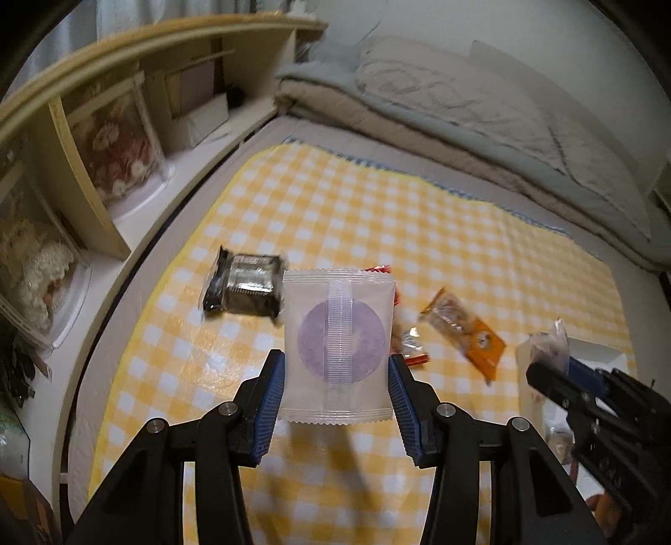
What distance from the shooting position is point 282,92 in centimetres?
51.9

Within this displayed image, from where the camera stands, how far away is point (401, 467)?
0.217 meters

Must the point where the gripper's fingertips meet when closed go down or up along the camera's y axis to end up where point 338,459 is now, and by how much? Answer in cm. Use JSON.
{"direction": "down", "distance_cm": 11.8}

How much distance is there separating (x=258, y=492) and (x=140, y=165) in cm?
48.2

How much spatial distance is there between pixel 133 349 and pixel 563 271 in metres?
0.708

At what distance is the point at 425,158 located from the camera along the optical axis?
0.585 m

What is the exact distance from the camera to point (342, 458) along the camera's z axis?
21.6 centimetres

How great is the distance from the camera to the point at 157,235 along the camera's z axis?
324 millimetres

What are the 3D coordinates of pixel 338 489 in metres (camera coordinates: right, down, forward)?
(0.001, 0.179, 0.198)

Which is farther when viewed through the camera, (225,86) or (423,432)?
(225,86)

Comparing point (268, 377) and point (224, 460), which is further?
point (268, 377)

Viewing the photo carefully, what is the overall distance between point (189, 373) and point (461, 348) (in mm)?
302

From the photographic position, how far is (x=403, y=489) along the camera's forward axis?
0.667ft

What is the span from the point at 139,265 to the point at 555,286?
0.684 m

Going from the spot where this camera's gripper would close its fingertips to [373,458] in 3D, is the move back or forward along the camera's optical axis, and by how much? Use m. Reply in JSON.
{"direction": "forward", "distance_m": 0.090}

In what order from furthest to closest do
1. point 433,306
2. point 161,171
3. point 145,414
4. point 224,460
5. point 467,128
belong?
point 467,128, point 161,171, point 433,306, point 145,414, point 224,460

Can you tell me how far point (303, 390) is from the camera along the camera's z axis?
117 millimetres

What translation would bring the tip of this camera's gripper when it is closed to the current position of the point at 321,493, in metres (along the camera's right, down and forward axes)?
(-0.013, 0.145, 0.063)

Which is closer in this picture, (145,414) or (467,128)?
(145,414)

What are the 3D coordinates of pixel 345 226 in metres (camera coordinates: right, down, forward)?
(0.012, -0.095, 0.373)

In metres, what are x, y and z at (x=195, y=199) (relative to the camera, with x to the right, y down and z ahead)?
(-0.226, -0.151, 0.370)

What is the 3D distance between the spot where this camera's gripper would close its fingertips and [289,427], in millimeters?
135

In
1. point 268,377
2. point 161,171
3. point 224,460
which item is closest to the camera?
point 224,460

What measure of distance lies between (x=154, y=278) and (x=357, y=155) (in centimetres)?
45.6

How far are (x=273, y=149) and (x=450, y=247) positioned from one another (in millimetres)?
347

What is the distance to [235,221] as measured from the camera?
1.086 ft

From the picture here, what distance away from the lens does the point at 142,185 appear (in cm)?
33.0
